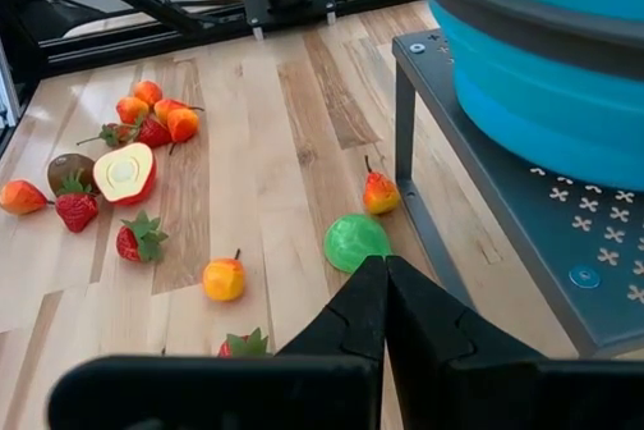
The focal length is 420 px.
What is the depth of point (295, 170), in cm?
39.9
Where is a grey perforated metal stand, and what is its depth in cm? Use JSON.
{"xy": [639, 257], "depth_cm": 14.4}
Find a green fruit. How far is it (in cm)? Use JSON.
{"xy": [354, 236], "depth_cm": 31.3}
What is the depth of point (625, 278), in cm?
13.9
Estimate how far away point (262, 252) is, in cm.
33.7
